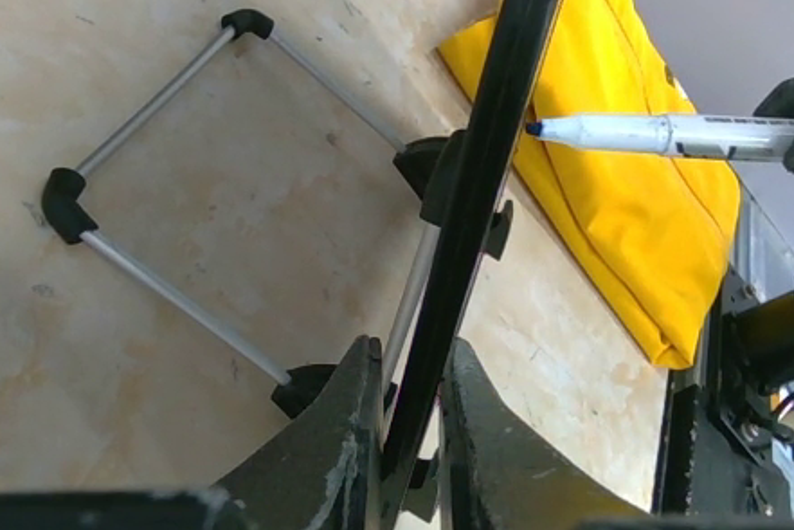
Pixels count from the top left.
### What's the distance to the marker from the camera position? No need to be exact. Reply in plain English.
About 174mm from the camera.

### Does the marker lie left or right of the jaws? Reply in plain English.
It's right for the marker.

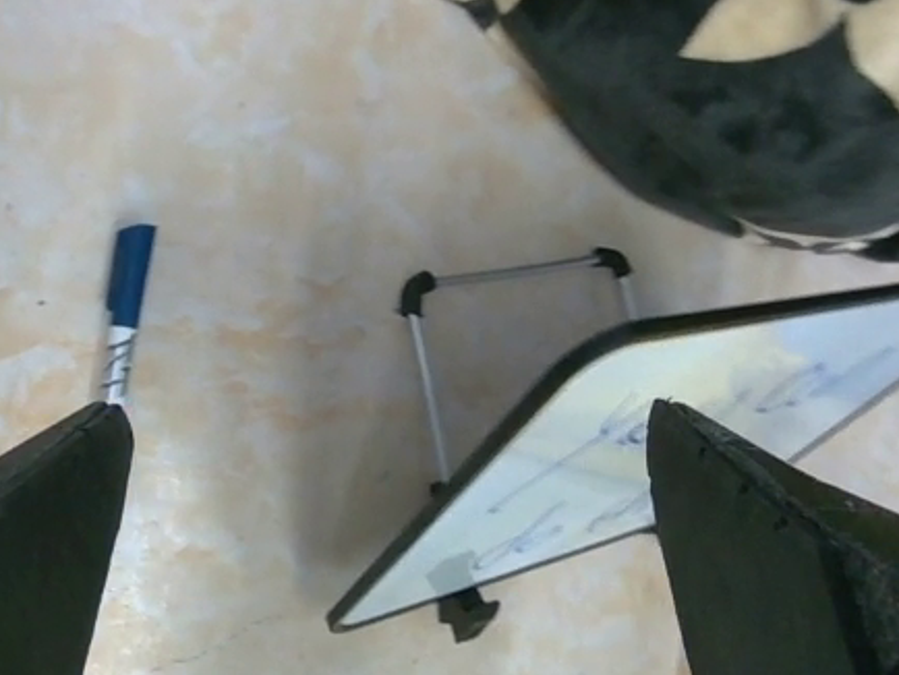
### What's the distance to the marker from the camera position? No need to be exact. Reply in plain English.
About 353mm from the camera.

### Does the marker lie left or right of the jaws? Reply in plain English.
It's left for the marker.

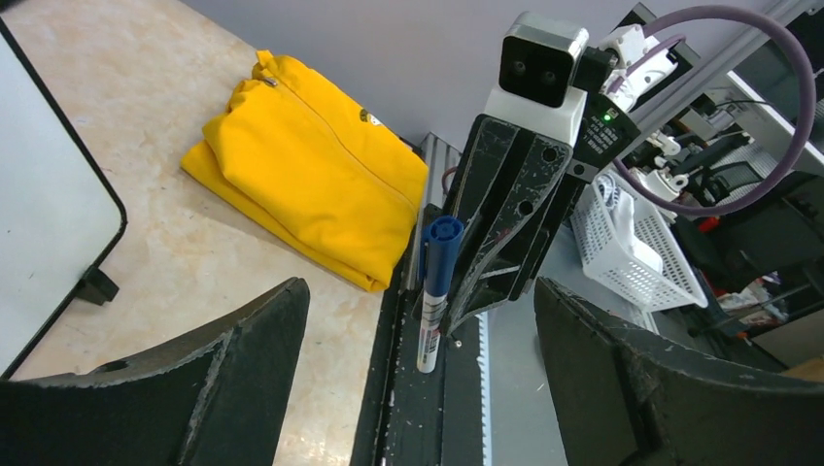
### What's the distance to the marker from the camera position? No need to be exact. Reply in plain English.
About 147mm from the camera.

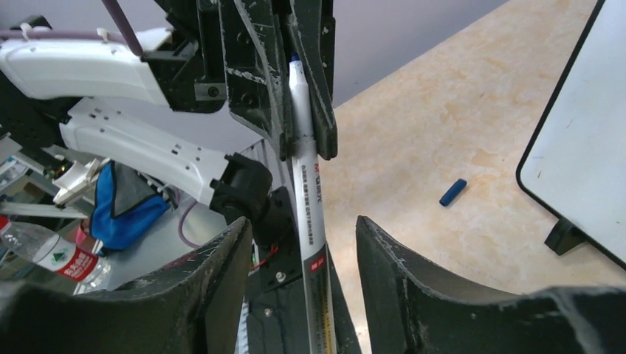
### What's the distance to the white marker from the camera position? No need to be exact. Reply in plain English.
About 118mm from the camera.

